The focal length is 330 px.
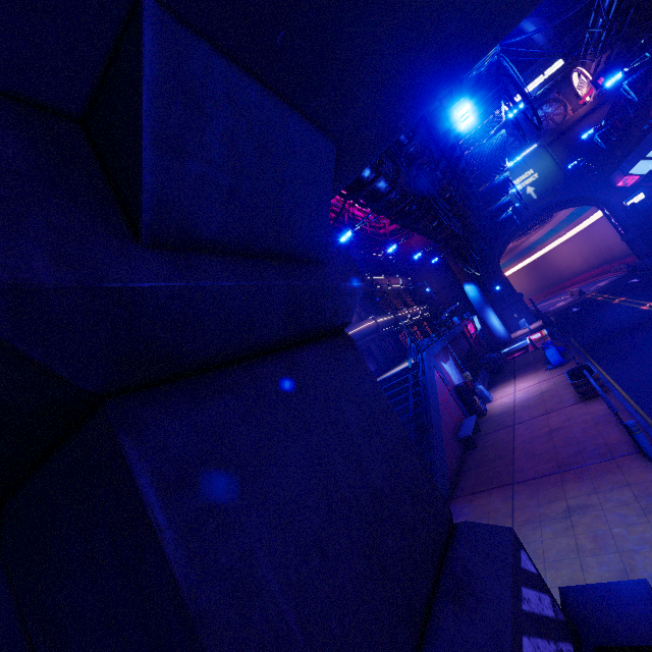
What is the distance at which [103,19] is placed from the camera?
1274 mm

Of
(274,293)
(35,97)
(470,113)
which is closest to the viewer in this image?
(35,97)

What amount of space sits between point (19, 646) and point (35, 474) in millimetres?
1373

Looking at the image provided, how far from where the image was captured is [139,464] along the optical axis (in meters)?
1.23

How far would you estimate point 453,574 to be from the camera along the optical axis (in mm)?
2291

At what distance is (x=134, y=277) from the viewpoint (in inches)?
52.7

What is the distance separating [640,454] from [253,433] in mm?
11530

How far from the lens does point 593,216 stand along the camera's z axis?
45938 mm

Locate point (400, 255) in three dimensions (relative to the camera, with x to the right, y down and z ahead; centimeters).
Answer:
(1083, -1024, 4716)

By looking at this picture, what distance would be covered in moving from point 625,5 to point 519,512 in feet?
140

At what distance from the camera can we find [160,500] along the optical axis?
122cm

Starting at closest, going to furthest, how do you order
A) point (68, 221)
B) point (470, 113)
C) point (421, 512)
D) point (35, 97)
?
point (68, 221)
point (35, 97)
point (421, 512)
point (470, 113)

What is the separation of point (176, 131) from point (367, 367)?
7.26 feet

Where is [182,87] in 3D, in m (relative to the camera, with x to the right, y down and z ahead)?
(-0.64, -1.07, 1.46)

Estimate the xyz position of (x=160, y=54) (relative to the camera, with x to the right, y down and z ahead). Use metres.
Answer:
(-0.69, -1.13, 1.36)

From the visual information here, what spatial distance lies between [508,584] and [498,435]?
14085mm

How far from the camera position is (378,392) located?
2.88m

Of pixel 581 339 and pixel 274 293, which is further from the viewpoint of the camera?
pixel 581 339

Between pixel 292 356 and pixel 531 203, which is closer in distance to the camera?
pixel 292 356

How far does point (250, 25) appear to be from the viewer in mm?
1553

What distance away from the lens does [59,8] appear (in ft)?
3.90

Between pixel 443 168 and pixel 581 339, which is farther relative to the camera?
pixel 581 339

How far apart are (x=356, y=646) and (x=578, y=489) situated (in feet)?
33.2
